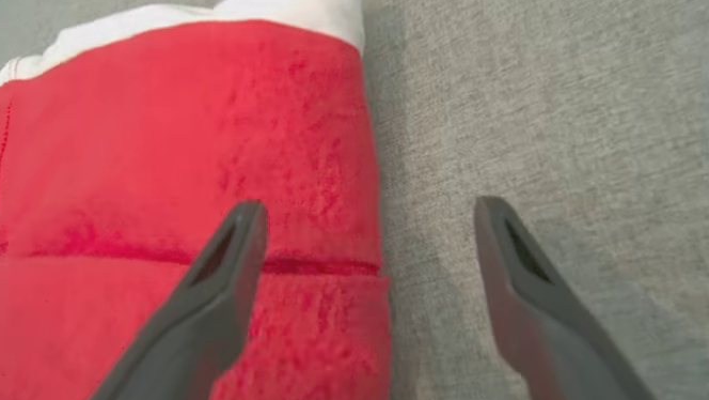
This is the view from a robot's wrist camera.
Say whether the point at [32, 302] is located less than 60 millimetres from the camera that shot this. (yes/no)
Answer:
no
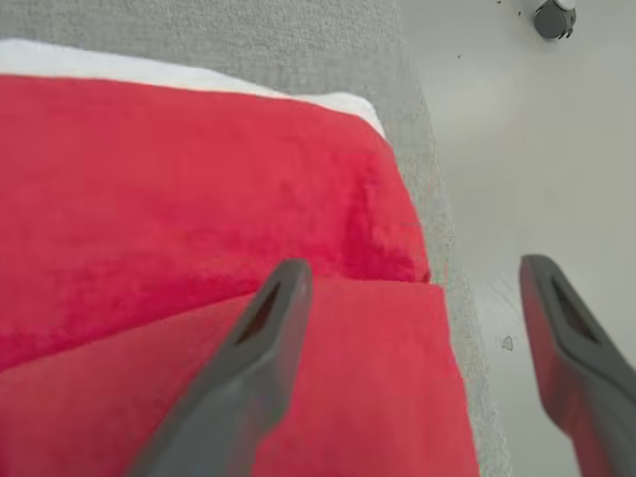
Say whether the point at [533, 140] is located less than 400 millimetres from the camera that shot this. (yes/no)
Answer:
no
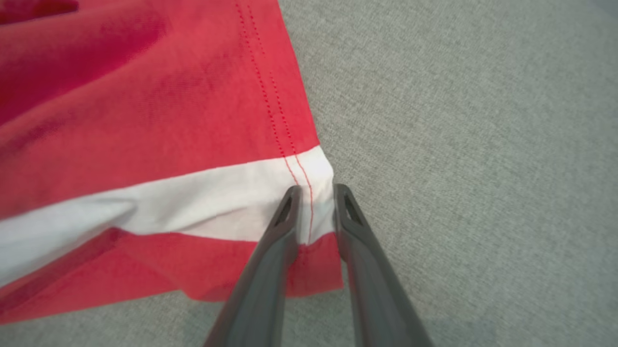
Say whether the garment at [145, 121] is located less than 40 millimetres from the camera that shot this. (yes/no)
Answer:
no
